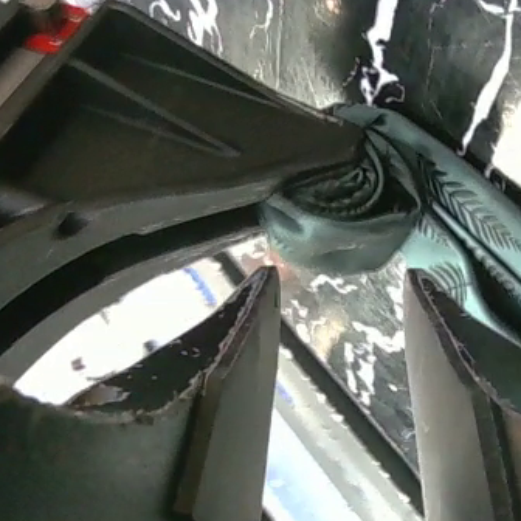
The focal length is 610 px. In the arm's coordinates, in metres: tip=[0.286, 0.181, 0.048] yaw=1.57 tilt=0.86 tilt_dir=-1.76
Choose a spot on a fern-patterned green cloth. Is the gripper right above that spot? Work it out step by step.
Fern-patterned green cloth: at (414, 200)
Spot straight below the gripper: (445, 209)
Offset right in the picture: about -0.008 m
Offset up in the picture: about 0.001 m
Picture right, in the arm's axes = (cos(yaw), sin(yaw)) = (cos(1.57), sin(1.57)) = (0.001, 1.000)
Picture up, in the arm's axes = (-sin(yaw), cos(yaw)) = (-1.000, 0.001)
Move = offset right * picture right + offset up * picture up = -0.008 * (0.001, 1.000) + 0.001 * (-1.000, 0.001) = (-0.001, -0.008) m
New position = tip + move = (0.286, 0.181) + (-0.001, -0.008) = (0.285, 0.173) m
Length of the move = sqrt((-0.001)^2 + (-0.008)^2) = 0.008 m
Lined up (within 0.02 m)? 0.008 < 0.02, so yes
